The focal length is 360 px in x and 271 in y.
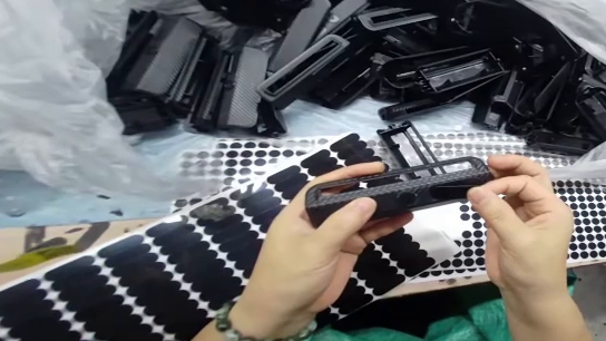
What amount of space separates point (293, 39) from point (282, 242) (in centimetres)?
31.7

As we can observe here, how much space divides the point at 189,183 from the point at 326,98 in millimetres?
187

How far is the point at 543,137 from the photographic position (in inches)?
16.02

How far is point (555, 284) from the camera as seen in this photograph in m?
0.191

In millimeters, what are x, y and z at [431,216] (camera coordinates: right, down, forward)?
(128, 67, 374)

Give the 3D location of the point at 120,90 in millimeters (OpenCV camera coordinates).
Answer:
(-171, -112, 490)

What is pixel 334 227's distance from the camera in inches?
9.17

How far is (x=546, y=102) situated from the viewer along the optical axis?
1.247ft

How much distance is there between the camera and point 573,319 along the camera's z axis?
0.199 m

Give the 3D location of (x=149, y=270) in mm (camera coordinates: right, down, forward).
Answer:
(-126, 122, 427)

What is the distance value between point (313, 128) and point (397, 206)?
254mm

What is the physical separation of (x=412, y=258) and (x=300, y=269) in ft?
0.578

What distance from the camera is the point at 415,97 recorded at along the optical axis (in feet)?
1.410

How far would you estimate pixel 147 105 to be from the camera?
0.483m

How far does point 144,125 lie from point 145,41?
0.125m

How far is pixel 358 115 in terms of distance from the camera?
1.534 ft

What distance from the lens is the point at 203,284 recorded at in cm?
40.9
